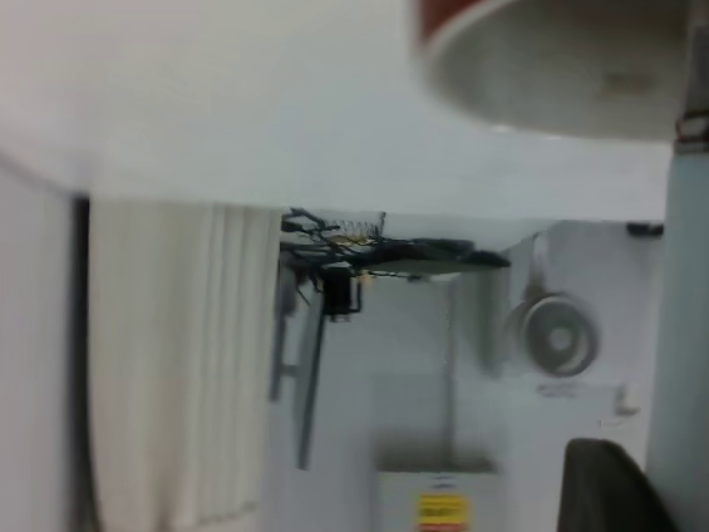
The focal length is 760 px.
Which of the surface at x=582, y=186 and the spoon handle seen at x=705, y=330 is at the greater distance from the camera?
The surface at x=582, y=186.
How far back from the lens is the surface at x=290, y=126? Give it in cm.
44 centimetres.
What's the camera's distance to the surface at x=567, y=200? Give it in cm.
63 centimetres.
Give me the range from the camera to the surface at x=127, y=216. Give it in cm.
74 centimetres.
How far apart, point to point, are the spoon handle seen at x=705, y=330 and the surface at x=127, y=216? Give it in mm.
689 millimetres.
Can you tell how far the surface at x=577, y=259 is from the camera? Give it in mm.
2006 millimetres.
